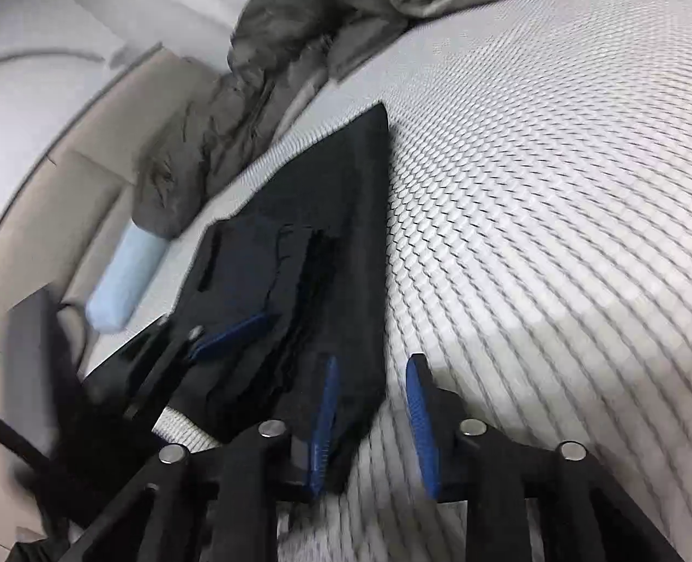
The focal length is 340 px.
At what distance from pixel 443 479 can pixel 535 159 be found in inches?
7.10

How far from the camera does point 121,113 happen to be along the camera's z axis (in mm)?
1328

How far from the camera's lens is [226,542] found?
0.044 meters

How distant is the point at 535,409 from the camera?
0.345 feet

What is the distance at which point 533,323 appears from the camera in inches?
4.87

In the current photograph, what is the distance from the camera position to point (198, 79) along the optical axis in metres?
1.670

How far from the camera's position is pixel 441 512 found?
0.105m

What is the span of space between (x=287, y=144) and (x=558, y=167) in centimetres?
55.4

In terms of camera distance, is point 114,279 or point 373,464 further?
point 114,279

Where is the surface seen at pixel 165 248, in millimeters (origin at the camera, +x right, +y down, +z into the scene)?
(-564, -98, 936)

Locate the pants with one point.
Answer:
[322, 245]

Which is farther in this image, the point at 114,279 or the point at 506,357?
the point at 114,279

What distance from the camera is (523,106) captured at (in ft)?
0.645

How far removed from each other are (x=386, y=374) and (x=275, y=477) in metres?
0.105

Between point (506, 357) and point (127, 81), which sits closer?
point (506, 357)

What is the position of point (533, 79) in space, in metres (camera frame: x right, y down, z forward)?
(0.150, -0.164, 0.205)

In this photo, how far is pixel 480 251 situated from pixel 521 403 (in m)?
0.083

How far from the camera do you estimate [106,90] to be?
1.309 m

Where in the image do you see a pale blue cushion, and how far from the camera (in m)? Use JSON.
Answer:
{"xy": [122, 277], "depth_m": 0.840}
